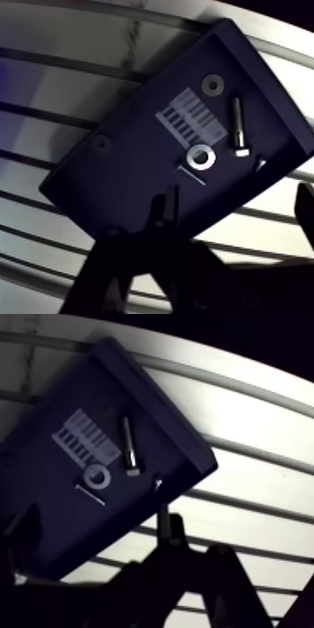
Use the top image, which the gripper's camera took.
Question: What does the darker washer near (212,84) measure across (centimetres)?
Answer: 1.7 cm

Question: Looking at this photo, what's the depth of the dark flat tray near (124,179) (centimetres)?
Answer: 28.2 cm

